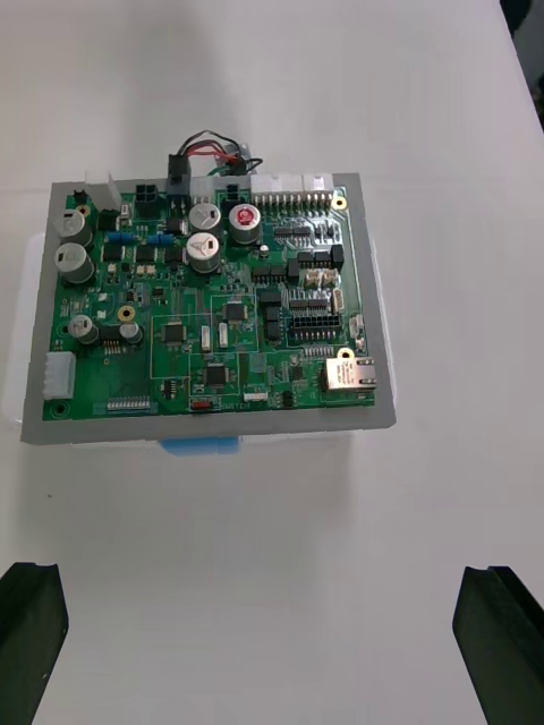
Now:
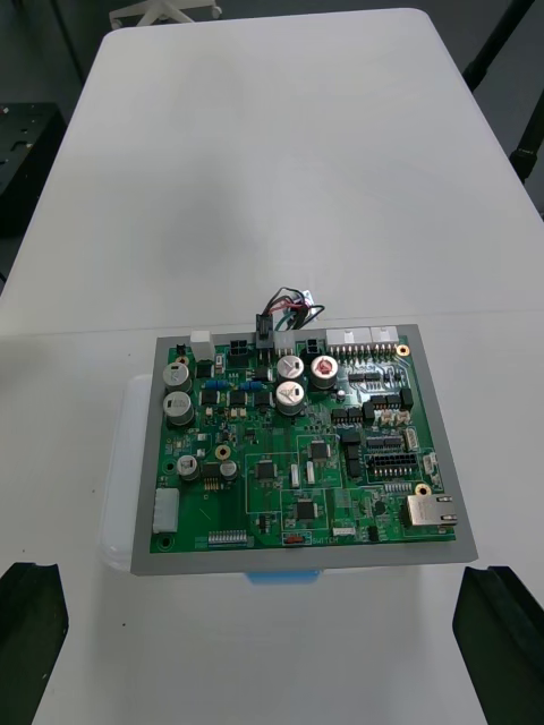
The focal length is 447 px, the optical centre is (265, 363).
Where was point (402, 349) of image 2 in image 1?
[339, 201]
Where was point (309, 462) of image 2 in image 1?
[223, 324]
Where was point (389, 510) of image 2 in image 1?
[307, 375]
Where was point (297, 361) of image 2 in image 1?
[213, 210]
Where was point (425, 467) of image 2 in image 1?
[350, 330]
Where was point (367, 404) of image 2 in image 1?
[292, 262]
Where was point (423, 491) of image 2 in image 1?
[345, 355]
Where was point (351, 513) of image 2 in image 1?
[266, 378]
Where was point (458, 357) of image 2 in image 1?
[411, 228]
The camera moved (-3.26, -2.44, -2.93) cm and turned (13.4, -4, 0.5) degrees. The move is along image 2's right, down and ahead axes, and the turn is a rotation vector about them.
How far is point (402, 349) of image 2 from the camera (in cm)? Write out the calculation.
Match in image 1: (339, 201)
Lens distortion: small
Without the rotation = (339, 201) rotated by (-13.4, 4, -0.5) degrees = (366, 310)
Shift in y = 310 - 349 = -39 px
Pixels from centre = 310 - 363 = -53 px
Depth = (focal length · move down - pixels from centre · move ahead) / shift = (447 · (-2.44) - (-53) · (-2.93)) / (-39) = (-1090.68 - 155.29) / (-39) = -1245.97 / (-39) = 31.9 cm
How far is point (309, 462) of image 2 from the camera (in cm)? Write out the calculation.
Match in image 1: (223, 324)
Lens distortion: small
Without the rotation = (223, 324) rotated by (-13.4, 4, -0.5) degrees = (254, 429)
Shift in x = 254 - 309 = -55 px
Pixels from centre = 254 - 265 = -11 px
Depth = (focal length · move right - pixels from centre · move ahead) / shift = (447 · (-3.26) - (-11) · (-2.93)) / (-55) = (-1457.22 - 32.23) / (-55) = -1489.45 / (-55) = 27.1 cm
